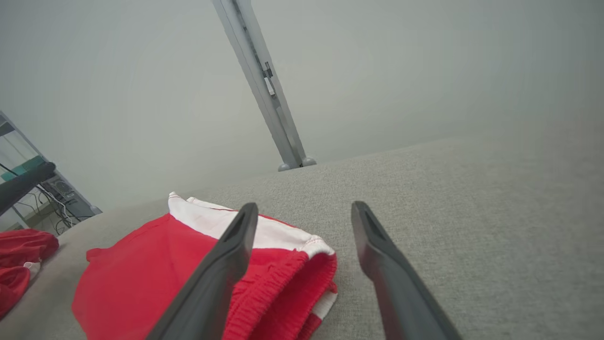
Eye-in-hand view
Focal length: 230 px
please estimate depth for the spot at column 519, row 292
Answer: 129 millimeters.
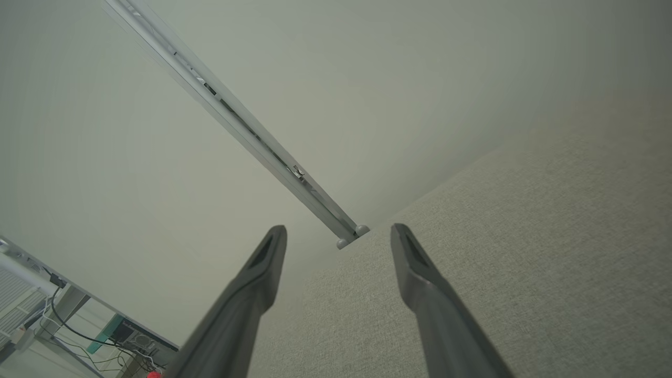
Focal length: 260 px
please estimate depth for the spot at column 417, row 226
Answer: 375 millimeters.
